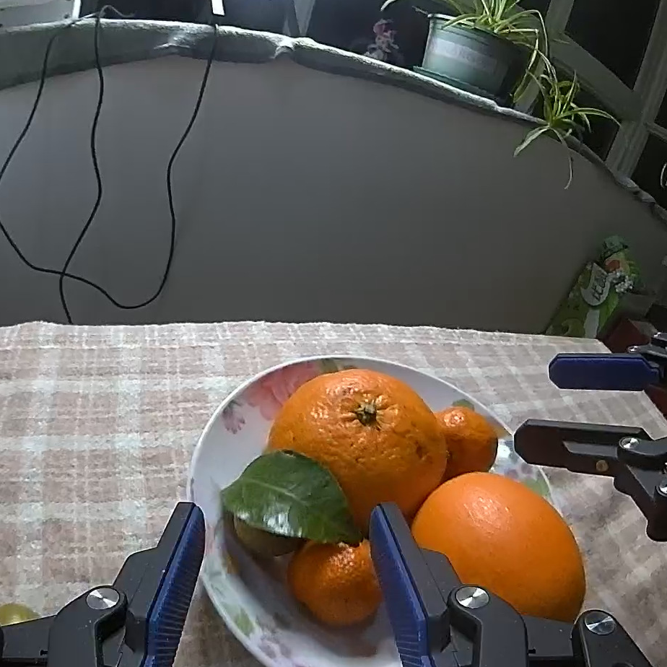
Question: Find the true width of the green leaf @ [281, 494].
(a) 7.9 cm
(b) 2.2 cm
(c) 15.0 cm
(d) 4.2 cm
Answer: (d) 4.2 cm

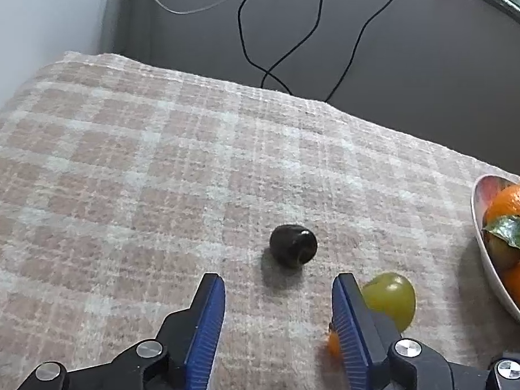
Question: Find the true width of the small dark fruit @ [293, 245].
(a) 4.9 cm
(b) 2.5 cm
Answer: (b) 2.5 cm

